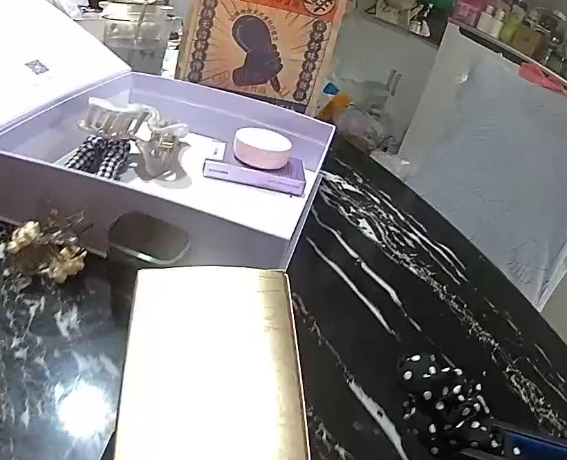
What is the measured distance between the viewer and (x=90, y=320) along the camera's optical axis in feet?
0.70

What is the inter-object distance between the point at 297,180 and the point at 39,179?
0.21 meters

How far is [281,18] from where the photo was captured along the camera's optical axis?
410 mm

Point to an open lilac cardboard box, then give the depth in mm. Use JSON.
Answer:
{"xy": [154, 199], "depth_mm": 228}

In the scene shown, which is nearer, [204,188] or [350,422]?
[350,422]

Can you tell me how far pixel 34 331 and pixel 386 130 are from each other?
2.14 m

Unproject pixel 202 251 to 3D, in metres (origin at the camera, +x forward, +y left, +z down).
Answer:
(0.239, 0.046, 0.012)

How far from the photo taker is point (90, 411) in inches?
6.74

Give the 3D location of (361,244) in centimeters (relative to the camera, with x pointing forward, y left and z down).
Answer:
(35.5, -6.5, 1.1)

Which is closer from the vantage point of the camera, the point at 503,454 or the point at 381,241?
the point at 503,454

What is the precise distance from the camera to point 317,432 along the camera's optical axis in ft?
0.65

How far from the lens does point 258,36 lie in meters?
0.42

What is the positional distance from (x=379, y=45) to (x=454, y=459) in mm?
2508

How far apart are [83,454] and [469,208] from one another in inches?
35.79

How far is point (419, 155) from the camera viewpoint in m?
1.86

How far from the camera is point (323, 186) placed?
42.3 centimetres

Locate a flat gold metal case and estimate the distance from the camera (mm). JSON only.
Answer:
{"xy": [213, 454], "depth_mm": 80}

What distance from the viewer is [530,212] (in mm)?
822

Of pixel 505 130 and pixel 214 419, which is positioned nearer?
pixel 214 419
